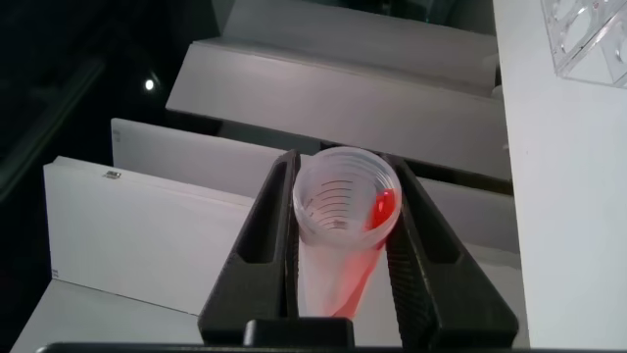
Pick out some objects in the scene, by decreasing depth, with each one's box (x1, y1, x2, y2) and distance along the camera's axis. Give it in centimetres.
1. white panel: [222, 0, 498, 90], 203.2 cm
2. white panel: [167, 41, 510, 178], 156.0 cm
3. white panel: [112, 119, 518, 253], 107.7 cm
4. white panel: [11, 279, 203, 353], 103.6 cm
5. white panel: [44, 164, 253, 315], 98.2 cm
6. white panel: [298, 250, 402, 346], 92.5 cm
7. white panel: [464, 243, 529, 348], 82.6 cm
8. white panel: [495, 0, 627, 349], 29.8 cm

